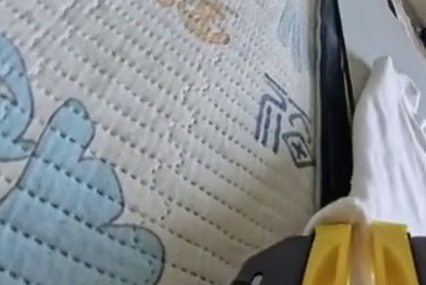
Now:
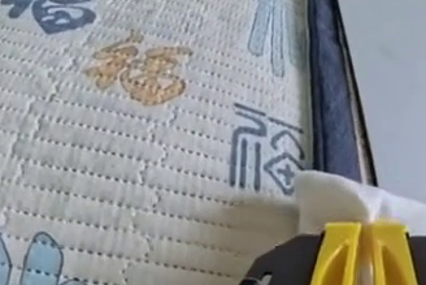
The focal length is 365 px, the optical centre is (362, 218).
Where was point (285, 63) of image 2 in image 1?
[301, 61]
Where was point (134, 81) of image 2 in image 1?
[189, 14]
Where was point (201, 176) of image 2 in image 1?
[233, 120]
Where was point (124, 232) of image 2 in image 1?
[159, 136]
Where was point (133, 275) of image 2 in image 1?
[161, 179]
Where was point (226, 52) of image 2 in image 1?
[262, 30]
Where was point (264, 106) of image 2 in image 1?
[286, 87]
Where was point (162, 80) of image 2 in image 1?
[212, 25]
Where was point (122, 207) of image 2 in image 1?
[161, 114]
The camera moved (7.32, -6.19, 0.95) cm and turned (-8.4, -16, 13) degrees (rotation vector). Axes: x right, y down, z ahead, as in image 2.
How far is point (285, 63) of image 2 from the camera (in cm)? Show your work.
In image 1: (301, 61)
Lens distortion: too large to triangulate
Depth by eye ~ 36.0 cm
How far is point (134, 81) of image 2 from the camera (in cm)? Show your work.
In image 1: (189, 14)
Lens distortion: too large to triangulate
Depth by eye ~ 24.2 cm
